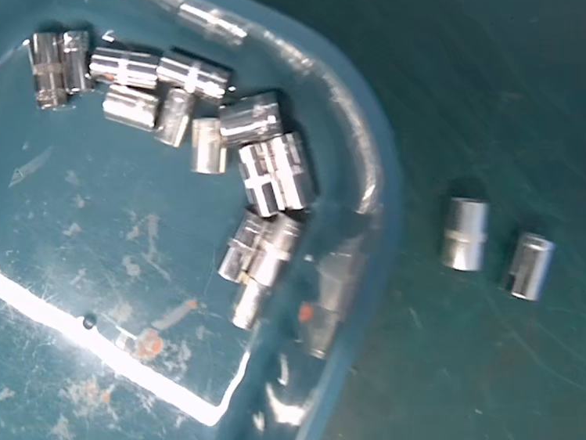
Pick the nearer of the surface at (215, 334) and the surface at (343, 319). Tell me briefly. The surface at (343, 319) is the nearer one.
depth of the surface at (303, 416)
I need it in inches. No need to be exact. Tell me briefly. Close to 6 inches.
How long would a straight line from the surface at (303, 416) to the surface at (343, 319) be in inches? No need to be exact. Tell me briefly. 1 inch
